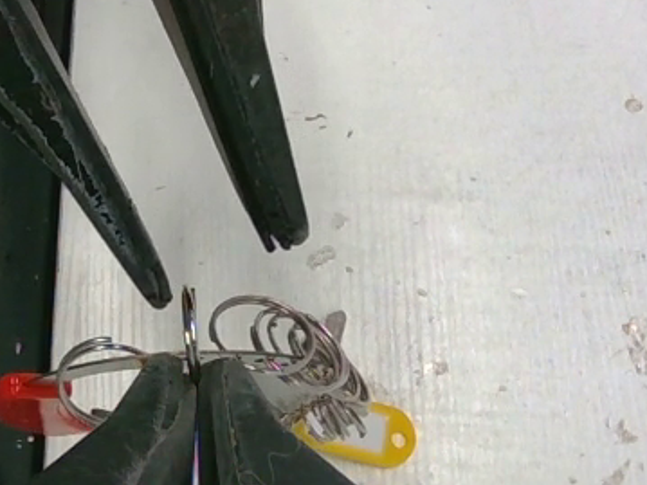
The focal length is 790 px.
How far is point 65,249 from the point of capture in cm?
31.4

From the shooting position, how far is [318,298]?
0.311m

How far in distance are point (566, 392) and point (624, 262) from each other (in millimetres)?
57

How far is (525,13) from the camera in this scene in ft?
1.180

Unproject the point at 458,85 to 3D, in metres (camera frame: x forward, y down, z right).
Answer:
(0.346, -0.066, 0.056)

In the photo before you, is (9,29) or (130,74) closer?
(9,29)

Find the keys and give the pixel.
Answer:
(316, 374)

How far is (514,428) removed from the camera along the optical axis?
29.7 centimetres

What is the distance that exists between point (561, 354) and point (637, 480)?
51 millimetres

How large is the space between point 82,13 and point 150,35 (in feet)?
0.116

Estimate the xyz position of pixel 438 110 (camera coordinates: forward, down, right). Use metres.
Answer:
(0.342, -0.055, 0.047)

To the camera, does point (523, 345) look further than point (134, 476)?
Yes

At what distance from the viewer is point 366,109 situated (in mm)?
341

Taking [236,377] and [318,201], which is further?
[318,201]

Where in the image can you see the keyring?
[188, 316]

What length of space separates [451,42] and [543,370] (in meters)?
0.145

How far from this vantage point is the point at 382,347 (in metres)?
0.306

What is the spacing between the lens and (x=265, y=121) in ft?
0.426

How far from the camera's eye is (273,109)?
13.0 cm
